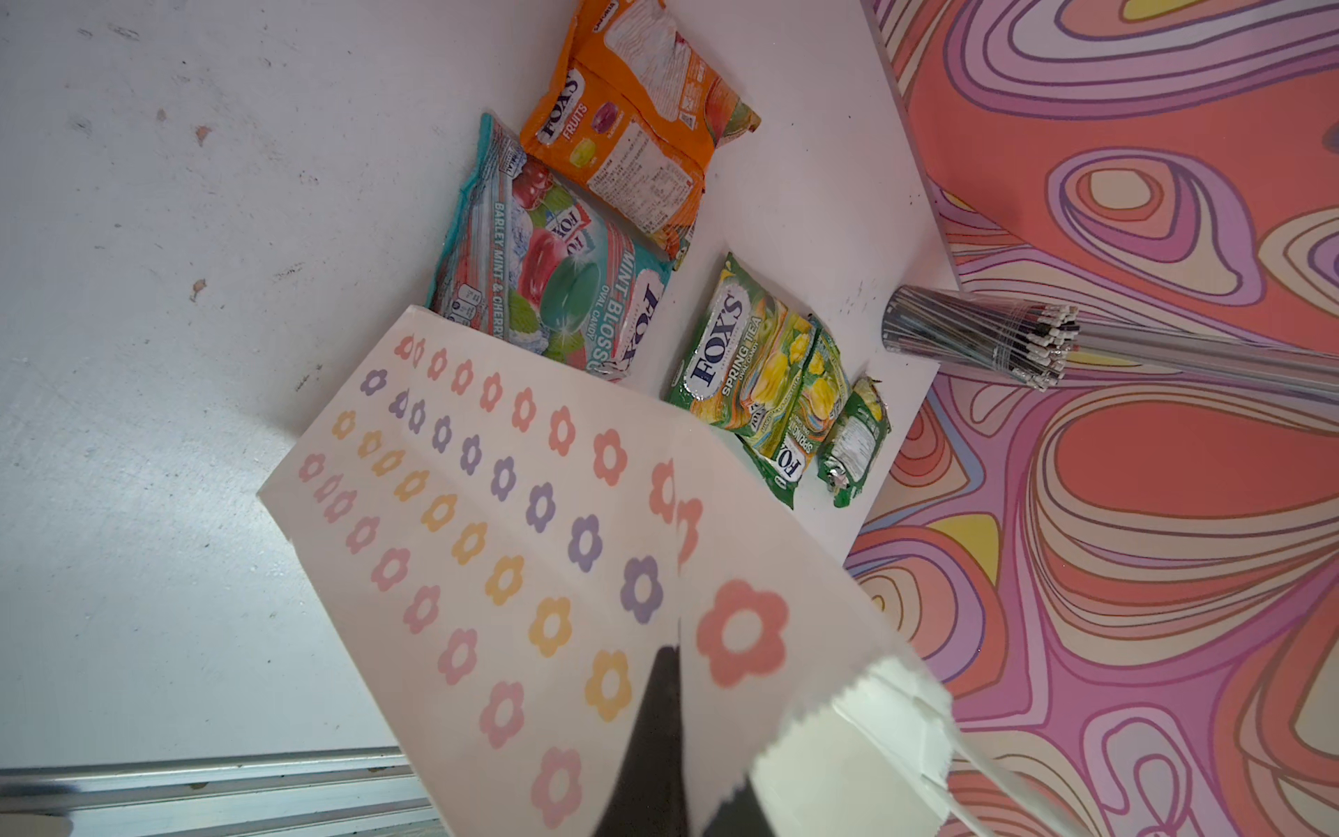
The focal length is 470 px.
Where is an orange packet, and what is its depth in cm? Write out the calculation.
Location: (630, 123)
Opposite edges: (587, 188), (692, 51)
Size in the image = √((692 - 587)² + (188 - 51)²) = 173 px
Real size ≈ 11.2 cm
Depth = focal length · real size / size in the image = 470 · 11.2 / 173 = 30.4 cm
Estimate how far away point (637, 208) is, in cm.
31.6
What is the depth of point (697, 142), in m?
0.31
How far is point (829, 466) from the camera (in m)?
0.57
